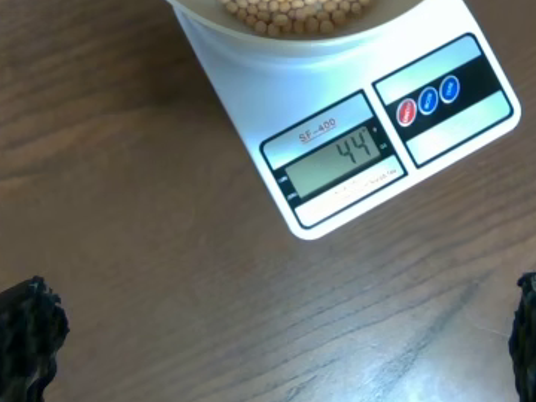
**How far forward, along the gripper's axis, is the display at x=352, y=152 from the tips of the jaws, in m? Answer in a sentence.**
Measured along the approach axis, the fingertips are short of the display at x=352, y=152 by 0.172m.

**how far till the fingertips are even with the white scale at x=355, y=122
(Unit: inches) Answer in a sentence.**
In the gripper's forward direction, the gap from the tips to the white scale at x=355, y=122 measures 7.1in.

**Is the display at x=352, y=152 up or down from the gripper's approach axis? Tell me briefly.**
It's down.

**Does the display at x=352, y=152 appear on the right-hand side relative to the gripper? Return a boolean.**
True

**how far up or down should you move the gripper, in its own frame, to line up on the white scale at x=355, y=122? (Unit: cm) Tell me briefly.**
It's 3.7cm down in the gripper's frame.

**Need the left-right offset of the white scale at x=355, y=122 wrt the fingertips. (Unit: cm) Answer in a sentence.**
The TCP must translate sideways to align with the white scale at x=355, y=122, by 3.6cm to the right.

